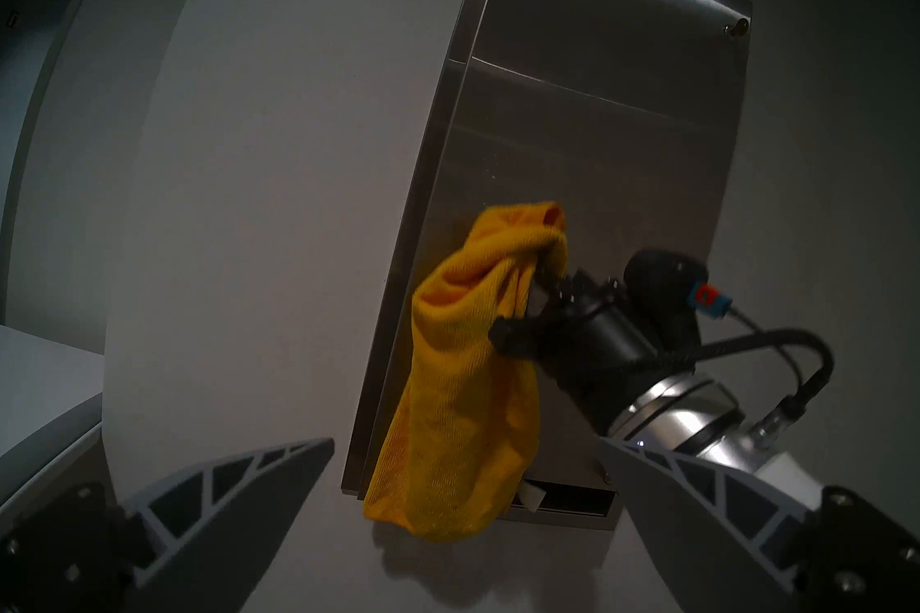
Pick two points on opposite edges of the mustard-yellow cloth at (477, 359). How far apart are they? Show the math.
True span ≈ 27.9 cm
Endpoints: (435, 540), (514, 205)
Apparent span = √((514 − 435)² + (540 − 205)²) = 344 px
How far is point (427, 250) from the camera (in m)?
0.36
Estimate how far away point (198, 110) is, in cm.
34.2
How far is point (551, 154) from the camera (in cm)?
35.9
